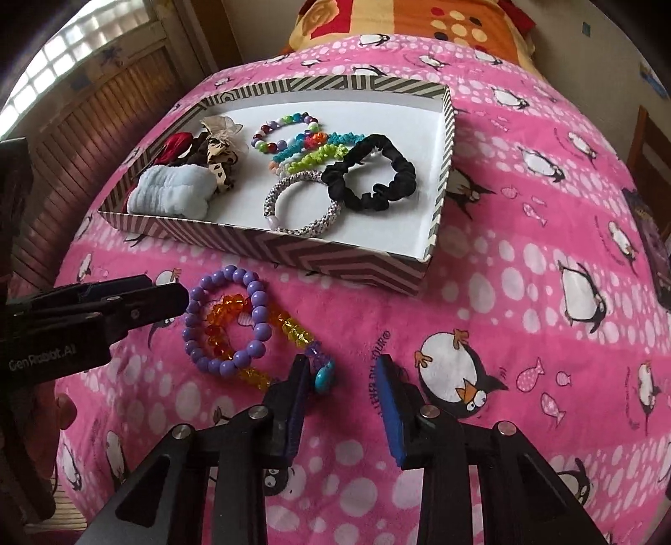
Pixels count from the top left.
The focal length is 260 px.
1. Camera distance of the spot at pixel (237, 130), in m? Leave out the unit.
0.223
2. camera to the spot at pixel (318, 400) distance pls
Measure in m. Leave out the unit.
0.118
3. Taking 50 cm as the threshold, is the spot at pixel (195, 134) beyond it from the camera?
no
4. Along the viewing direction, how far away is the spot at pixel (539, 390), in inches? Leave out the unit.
4.0
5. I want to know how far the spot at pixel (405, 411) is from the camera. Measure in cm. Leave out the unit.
7.8
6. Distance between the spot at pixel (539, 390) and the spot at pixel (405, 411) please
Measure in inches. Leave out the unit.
3.5
